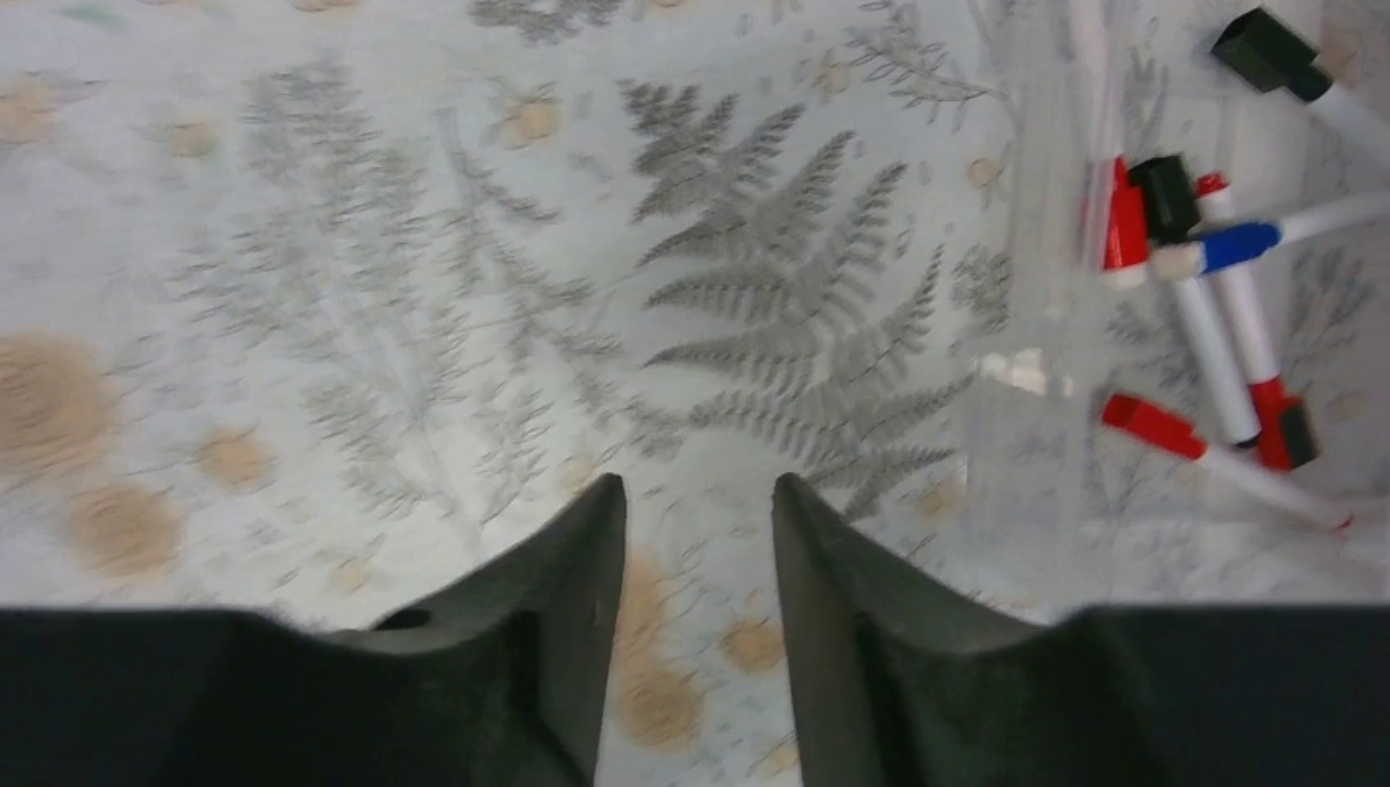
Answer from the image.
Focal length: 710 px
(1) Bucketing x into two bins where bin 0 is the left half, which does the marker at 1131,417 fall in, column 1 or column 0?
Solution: column 1
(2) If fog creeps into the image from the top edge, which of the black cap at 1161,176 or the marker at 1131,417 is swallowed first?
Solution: the black cap
